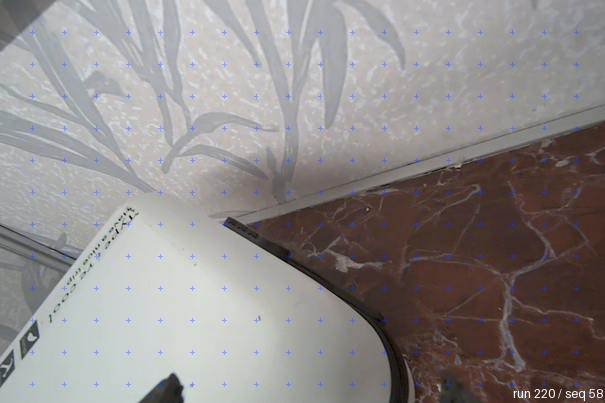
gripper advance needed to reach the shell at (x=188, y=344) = 7.0cm.
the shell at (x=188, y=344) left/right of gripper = Left.
